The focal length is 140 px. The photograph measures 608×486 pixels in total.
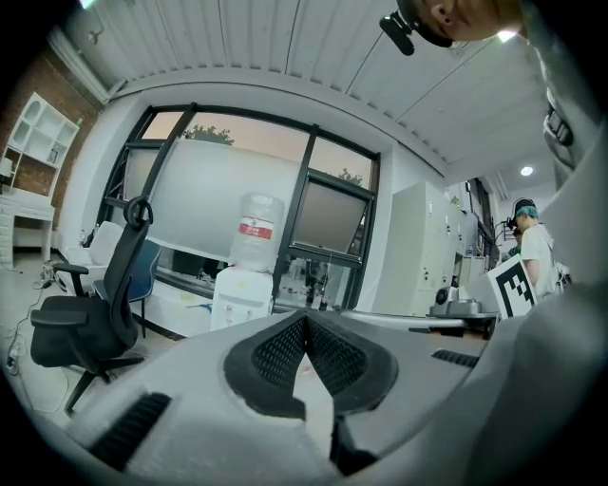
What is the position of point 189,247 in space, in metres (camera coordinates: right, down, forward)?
(-1.200, 0.066, 1.273)

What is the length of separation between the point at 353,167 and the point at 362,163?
17.6 cm

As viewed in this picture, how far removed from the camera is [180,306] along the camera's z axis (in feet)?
2.928

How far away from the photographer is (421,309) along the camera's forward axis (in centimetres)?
86.3

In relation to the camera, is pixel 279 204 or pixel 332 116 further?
pixel 332 116

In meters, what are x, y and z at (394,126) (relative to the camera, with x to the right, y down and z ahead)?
(1.199, -1.512, 1.397)

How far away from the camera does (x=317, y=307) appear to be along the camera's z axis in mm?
1763

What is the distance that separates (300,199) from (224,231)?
0.845m

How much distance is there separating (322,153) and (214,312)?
1.905m

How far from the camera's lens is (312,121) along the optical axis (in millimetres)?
1470

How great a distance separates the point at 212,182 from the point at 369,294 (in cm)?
201.5

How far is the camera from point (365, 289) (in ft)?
4.673

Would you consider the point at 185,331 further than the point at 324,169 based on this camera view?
No

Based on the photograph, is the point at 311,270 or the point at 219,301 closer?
the point at 219,301

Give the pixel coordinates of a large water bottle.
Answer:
(256,233)

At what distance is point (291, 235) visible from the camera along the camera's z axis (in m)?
1.408

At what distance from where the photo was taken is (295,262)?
5.730ft

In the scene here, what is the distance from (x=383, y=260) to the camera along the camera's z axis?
4.230ft
